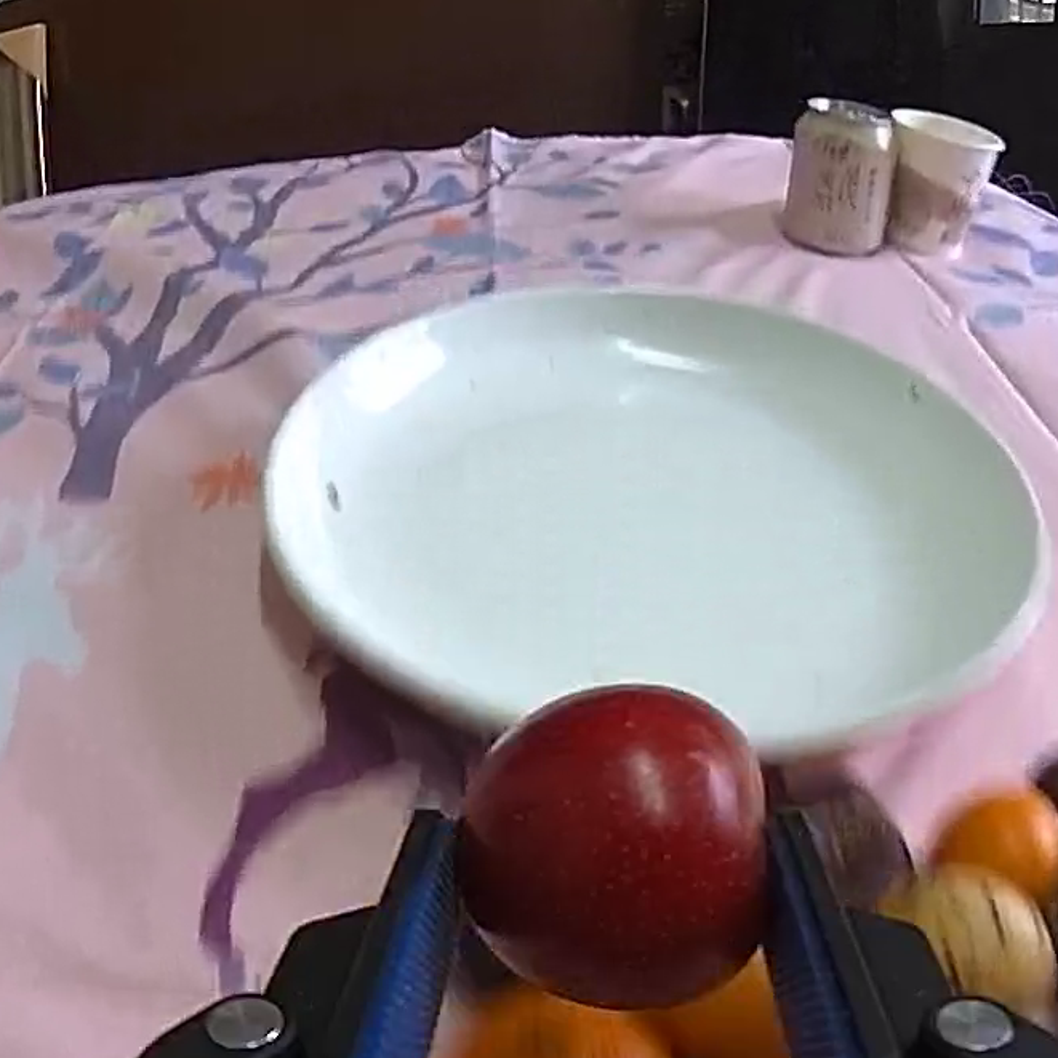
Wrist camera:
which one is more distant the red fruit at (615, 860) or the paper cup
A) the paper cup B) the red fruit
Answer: A)
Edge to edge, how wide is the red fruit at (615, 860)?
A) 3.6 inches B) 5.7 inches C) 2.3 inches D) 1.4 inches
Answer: D)
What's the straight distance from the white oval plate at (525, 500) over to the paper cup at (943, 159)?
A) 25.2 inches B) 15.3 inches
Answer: B)
